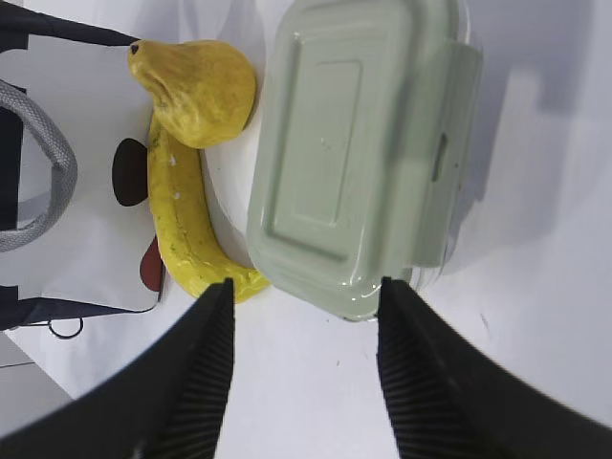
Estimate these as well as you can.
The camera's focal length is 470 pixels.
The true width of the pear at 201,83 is 6.7 cm.
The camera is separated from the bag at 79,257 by 35.8 cm.
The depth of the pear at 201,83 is 29.9 cm.
